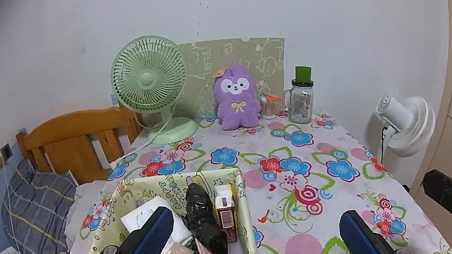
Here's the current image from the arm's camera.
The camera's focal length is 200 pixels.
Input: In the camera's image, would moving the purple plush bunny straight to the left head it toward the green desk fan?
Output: yes
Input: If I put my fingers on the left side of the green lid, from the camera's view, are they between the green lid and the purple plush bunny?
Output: yes
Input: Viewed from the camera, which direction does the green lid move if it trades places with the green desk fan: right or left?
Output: left
